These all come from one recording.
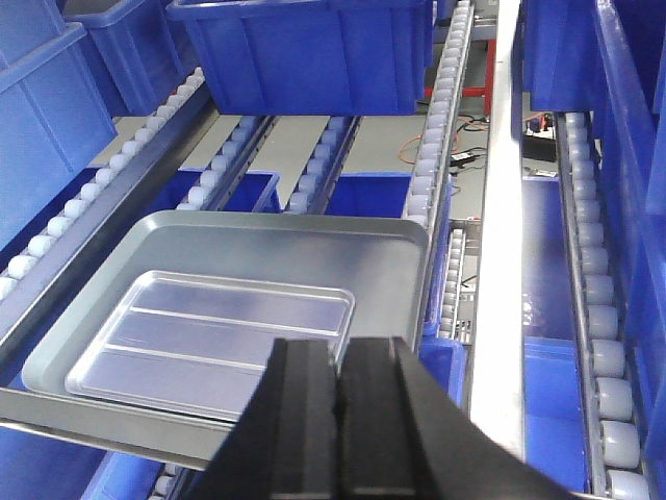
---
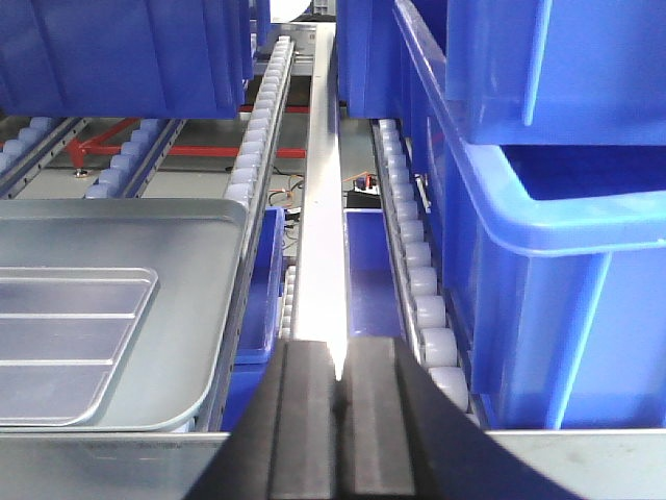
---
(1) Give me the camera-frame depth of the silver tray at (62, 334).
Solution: 13.7 in, roughly.
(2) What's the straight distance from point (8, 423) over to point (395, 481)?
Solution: Estimated: 11.5 in.
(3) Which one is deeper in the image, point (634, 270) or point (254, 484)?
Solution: That would be point (634, 270).
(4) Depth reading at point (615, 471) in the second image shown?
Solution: Point (615, 471) in the second image shown sits about 11.4 in away.
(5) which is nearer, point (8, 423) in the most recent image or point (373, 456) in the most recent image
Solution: Point (373, 456) in the most recent image is nearer the lens.
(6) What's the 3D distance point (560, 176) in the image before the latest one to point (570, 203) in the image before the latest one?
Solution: 2.6 in or so.
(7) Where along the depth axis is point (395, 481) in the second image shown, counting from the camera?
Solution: Estimated at 2.8 in.
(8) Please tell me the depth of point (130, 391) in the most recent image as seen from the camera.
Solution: Close to 12.2 in.
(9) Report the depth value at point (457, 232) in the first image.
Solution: Close to 52.3 in.
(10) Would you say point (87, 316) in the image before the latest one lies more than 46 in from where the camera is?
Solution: no
